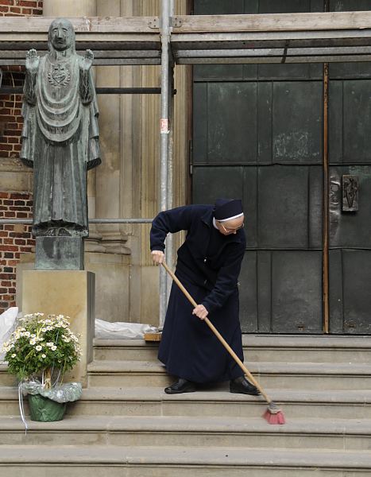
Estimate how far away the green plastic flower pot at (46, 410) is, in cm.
694.9
